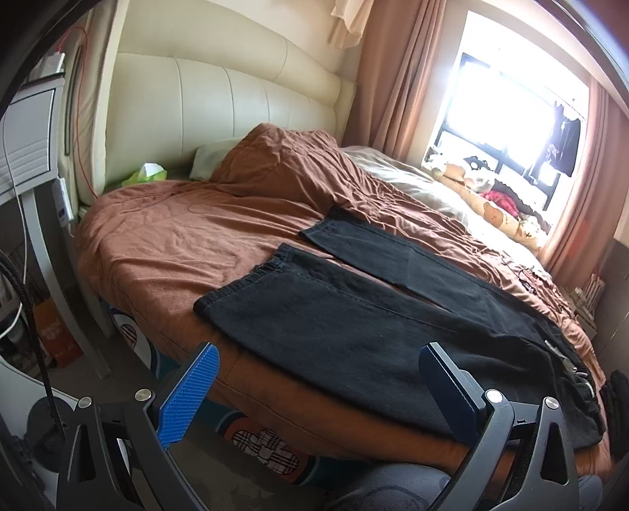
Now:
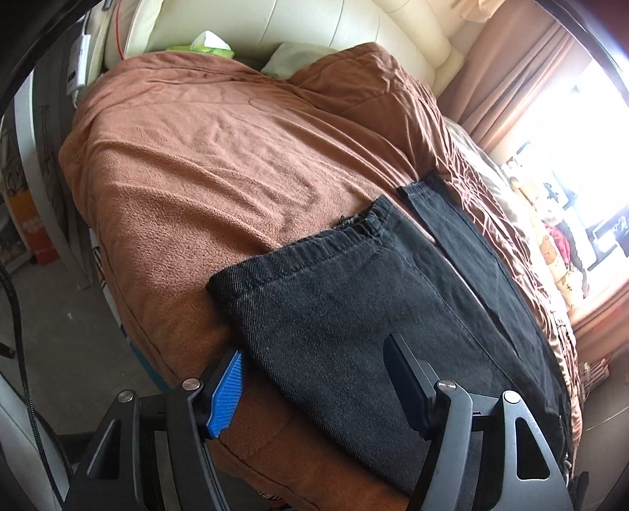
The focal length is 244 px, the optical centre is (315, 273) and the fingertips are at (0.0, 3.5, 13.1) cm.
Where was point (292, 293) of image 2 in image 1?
[228, 302]
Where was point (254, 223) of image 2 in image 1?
[208, 281]
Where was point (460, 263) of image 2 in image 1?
[361, 263]
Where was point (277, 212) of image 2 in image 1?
[219, 273]
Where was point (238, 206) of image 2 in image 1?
[199, 276]
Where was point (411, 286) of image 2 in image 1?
[302, 287]
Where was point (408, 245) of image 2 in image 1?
[303, 266]
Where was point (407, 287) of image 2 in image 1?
[298, 288]
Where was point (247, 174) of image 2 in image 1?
[199, 259]
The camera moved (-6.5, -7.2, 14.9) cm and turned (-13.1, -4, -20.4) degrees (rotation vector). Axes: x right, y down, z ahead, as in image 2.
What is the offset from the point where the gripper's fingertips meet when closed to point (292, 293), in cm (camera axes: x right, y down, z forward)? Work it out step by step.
Match in image 1: (228, 302)
Lens distortion: small
Without the rotation = (228, 302) rotated by (13.1, 4, 20.4) degrees = (251, 218)
Shift in y = 218 - 293 = -75 px
Pixels from centre = 218 - 273 = -55 px
Depth = (focal length · move down - pixels from centre · move ahead) / shift = (244 · (-7.2) - (-55) · 14.9) / (-75) = (-1756.8 - (-819.5)) / (-75) = -937.3 / (-75) = 12.5 cm
Right of the camera = (x - centre x) · depth / focal length = (292 - 315) · 12.5 / 244 = -1.2 cm
Down from the camera = (y - centre y) · depth / focal length = (293 - 273) · 12.5 / 244 = 1.0 cm
Offset = (right, down, depth) - fingertips = (-1.2, 1.0, 12.5) - (0.0, 3.5, 13.1) = (-1.2, -2.5, -0.6) cm
Would closing now pinch that exact spot? no
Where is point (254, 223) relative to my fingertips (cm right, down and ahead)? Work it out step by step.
Match in image 1: (208, 281)
Lens distortion: too large to triangulate
Estimated depth ≈ 15.4 cm
Right of the camera ≈ -4.0 cm
Down from the camera ≈ -3.3 cm
Offset = (right, down, depth) - fingertips = (-4.0, -3.3, 15.4) - (0.0, 3.5, 13.1) = (-4.0, -6.8, 2.3) cm
Would closing now pinch that exact spot? no
